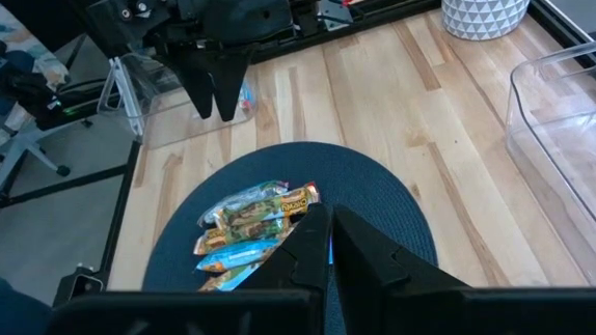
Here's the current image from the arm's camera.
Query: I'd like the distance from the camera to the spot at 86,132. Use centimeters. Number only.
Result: 222.6
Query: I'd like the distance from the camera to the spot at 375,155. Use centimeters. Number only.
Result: 48.3
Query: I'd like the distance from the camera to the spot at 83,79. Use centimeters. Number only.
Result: 271.9
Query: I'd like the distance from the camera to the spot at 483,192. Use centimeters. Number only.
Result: 40.8
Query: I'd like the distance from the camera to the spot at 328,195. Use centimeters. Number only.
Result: 46.2
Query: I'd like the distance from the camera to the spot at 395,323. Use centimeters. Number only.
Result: 5.7
